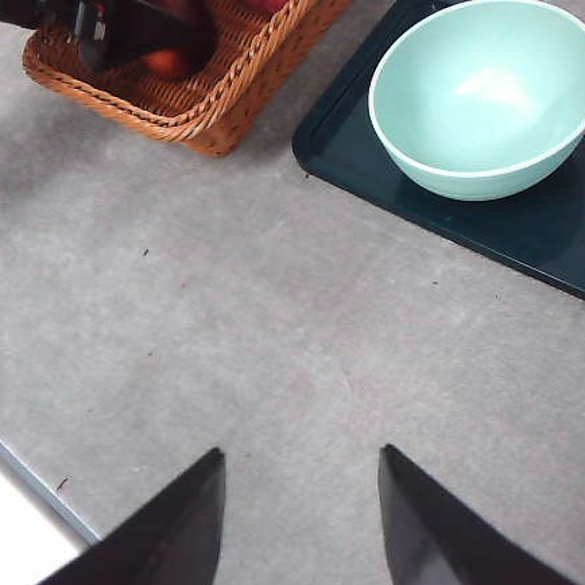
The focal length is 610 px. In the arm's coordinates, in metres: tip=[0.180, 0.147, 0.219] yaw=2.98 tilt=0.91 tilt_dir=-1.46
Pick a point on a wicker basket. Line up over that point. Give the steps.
Wicker basket: pixel (205, 111)
Spot straight below the gripper: (432, 573)
Offset right in the image ≈ -0.101 m
Offset up in the image ≈ 0.253 m
Image right, in the arm's axes = (cos(yaw), sin(yaw)) = (cos(2.98), sin(2.98)) = (-0.987, 0.161)
Image up, in the arm's axes = (-sin(yaw), cos(yaw)) = (-0.161, -0.987)
Move = offset right · image right + offset up · image up = -0.101 · (-0.987, 0.161) + 0.253 · (-0.161, -0.987) = (0.059, -0.266) m
New position = tip + move = (0.180, 0.147) + (0.059, -0.266) = (0.239, -0.119) m
Distance to move = √(0.059² + (-0.266)²) = 0.272 m
Already lined up (within 0.02 m)? 0.272 ≥ 0.02, so no
